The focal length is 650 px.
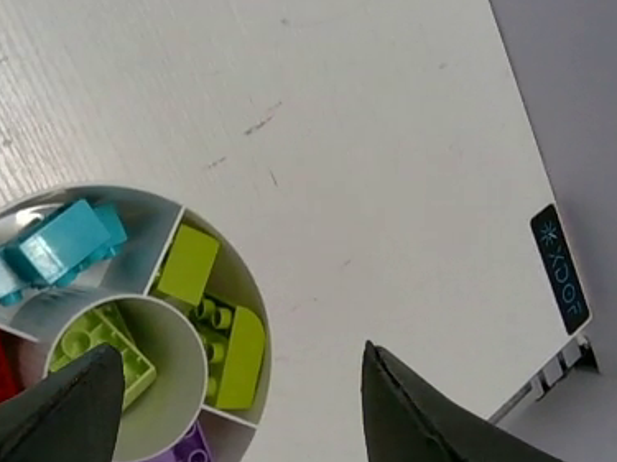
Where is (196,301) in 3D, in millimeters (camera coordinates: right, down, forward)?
(-47, 30, 268)

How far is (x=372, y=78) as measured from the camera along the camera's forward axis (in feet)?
1.46

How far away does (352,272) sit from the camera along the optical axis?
43.1 centimetres

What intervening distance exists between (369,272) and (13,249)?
253 mm

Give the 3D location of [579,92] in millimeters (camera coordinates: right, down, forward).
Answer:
(198, -100, 492)

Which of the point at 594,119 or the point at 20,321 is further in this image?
the point at 594,119

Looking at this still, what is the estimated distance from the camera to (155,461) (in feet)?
0.88

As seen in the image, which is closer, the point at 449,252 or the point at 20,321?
the point at 20,321

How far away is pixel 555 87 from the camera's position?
1.656 ft

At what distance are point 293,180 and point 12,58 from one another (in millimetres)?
173

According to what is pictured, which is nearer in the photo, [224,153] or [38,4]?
[38,4]

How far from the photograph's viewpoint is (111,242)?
0.28 meters

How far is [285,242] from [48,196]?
7.24 inches

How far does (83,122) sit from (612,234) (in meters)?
0.41

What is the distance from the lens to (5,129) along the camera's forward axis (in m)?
0.32

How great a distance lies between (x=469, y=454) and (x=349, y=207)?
0.35 m

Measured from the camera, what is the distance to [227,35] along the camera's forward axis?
387 mm

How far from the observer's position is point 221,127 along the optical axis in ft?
1.25

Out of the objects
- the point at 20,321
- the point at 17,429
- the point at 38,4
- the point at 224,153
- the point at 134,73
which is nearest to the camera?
the point at 17,429

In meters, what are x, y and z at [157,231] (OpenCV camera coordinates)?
(-0.064, 0.000, 0.271)

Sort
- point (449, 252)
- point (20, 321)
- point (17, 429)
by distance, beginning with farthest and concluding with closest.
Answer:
point (449, 252), point (20, 321), point (17, 429)

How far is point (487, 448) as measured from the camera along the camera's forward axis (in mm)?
89

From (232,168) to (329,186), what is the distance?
0.07 m
